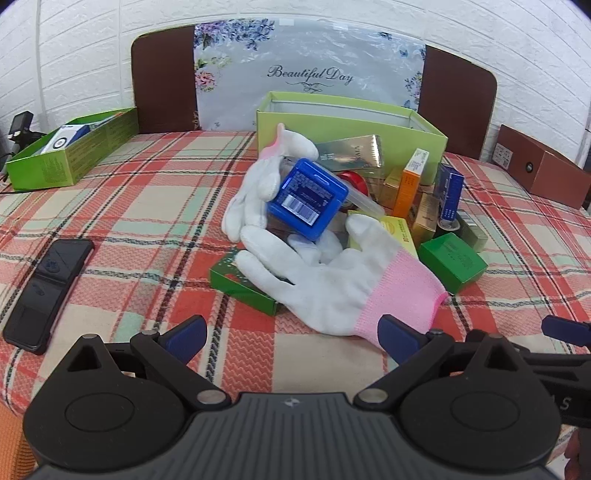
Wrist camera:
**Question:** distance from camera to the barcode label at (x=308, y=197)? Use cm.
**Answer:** 23.2cm

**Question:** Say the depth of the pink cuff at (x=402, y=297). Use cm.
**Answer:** 18.2cm

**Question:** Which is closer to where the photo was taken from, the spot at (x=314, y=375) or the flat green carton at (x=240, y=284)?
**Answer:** The spot at (x=314, y=375)

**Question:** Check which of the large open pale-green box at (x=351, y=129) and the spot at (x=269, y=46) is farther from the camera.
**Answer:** The spot at (x=269, y=46)

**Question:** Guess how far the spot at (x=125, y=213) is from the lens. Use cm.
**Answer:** 29.6cm

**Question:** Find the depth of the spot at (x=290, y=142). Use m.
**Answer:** 0.256m

